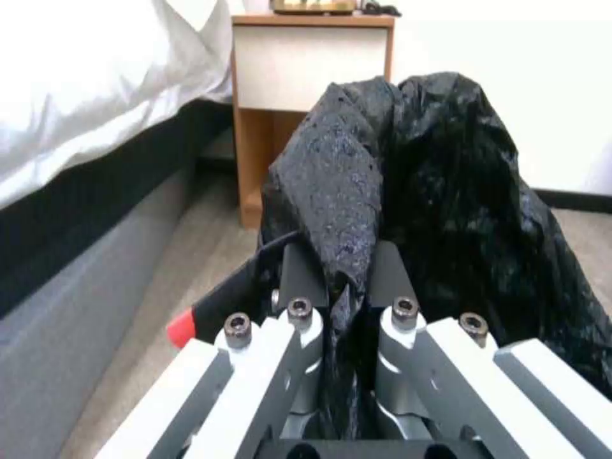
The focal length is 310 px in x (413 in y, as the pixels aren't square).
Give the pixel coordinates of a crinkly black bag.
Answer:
(440, 192)

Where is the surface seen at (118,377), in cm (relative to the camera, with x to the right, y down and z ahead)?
(-34.7, 19.9, 57.0)

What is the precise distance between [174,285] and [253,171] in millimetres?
349

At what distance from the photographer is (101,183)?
0.514 m

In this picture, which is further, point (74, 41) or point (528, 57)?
point (528, 57)

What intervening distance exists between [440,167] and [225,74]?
0.702 meters

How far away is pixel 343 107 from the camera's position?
138 mm

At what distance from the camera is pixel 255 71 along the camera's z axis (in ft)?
2.551

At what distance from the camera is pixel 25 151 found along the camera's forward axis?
1.133 feet

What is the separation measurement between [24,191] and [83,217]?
0.137 meters

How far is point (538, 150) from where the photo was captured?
101.2cm

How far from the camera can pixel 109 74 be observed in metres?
0.440

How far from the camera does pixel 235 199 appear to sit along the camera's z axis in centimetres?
109.2

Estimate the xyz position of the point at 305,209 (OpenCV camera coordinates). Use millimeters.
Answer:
(-1, -7, 114)

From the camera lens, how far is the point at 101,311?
551 mm

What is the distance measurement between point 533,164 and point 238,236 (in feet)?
3.204

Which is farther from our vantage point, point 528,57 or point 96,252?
point 528,57

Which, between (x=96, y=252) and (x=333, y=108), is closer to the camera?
(x=333, y=108)
